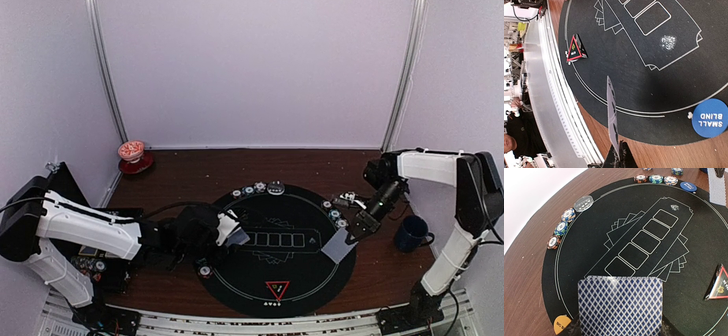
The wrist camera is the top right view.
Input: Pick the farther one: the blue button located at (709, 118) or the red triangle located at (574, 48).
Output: red triangle
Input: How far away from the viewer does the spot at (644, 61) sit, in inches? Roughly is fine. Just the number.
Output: 6
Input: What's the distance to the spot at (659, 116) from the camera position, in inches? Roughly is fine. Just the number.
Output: 6
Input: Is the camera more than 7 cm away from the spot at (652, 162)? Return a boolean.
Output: True
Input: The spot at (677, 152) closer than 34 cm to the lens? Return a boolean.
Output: True
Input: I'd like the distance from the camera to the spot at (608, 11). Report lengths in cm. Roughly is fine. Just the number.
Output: 18
